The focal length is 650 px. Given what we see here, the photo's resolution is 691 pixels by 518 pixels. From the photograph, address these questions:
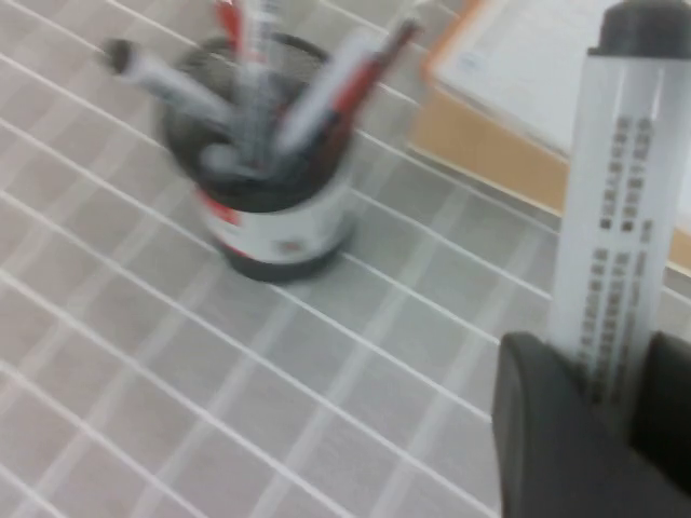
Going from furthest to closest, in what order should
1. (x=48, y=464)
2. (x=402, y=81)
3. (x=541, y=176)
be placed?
(x=402, y=81) → (x=541, y=176) → (x=48, y=464)

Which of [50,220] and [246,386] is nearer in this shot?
[246,386]

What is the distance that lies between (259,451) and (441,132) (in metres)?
0.21

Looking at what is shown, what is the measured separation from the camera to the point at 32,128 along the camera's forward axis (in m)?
0.44

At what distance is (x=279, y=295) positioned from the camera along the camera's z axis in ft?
1.23

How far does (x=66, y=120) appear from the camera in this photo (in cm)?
44.1

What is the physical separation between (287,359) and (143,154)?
173 millimetres

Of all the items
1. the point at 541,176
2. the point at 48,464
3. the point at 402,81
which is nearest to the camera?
the point at 48,464

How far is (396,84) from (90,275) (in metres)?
0.23

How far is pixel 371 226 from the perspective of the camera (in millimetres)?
394

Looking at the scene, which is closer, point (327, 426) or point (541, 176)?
point (327, 426)

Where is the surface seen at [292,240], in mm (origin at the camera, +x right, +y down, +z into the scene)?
(-22, -13, 325)

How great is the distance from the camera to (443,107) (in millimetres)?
401

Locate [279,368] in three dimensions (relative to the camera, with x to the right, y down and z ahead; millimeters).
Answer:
(-32, 56, 355)

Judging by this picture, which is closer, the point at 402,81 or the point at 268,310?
the point at 268,310

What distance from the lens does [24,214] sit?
1.346 feet

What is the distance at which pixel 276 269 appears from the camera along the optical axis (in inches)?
14.00

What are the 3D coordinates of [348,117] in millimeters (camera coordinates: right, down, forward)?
(5, -67, 292)

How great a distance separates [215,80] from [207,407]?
0.555 ft

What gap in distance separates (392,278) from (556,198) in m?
0.10

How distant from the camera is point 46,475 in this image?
1.101ft

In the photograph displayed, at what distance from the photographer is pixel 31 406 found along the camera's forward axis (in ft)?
1.16

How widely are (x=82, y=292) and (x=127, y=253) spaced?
35 millimetres
